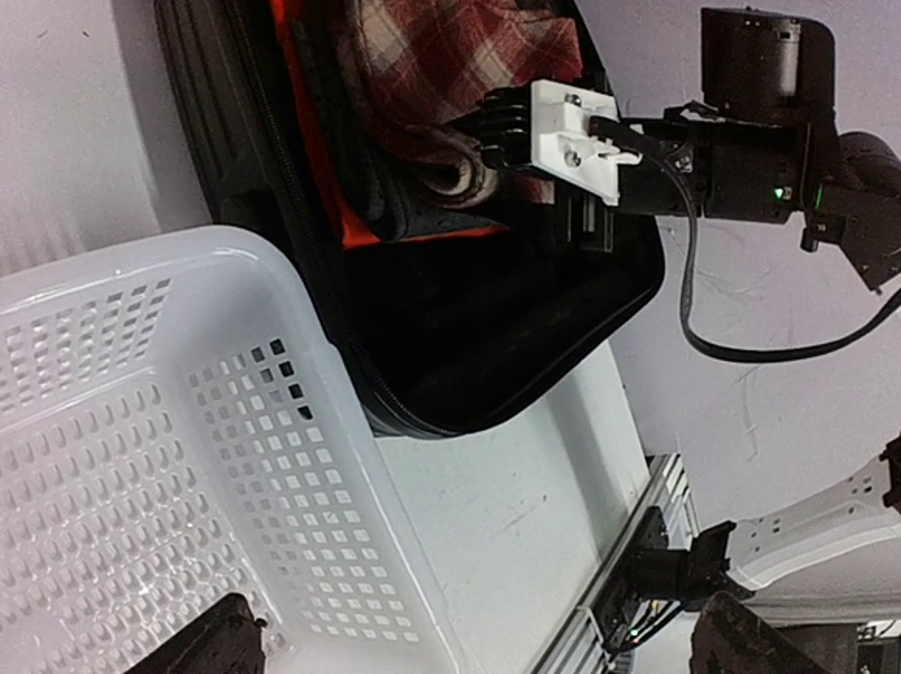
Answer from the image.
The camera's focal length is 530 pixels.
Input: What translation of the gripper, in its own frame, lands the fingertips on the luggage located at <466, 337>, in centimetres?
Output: It's 1.0 cm to the left, 5.1 cm down and 26.5 cm forward in the gripper's frame.
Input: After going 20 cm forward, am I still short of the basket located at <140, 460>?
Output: Nope
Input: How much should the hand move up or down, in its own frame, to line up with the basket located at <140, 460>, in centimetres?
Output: The gripper's vertical error to the basket located at <140, 460>, expressed in its own frame, is 5.9 cm down.
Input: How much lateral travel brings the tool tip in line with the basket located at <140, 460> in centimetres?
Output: That's 17.6 cm to the left.
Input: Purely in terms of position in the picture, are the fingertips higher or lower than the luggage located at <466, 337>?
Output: The fingertips are lower in the picture.
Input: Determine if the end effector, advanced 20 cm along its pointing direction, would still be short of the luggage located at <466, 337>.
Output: Yep
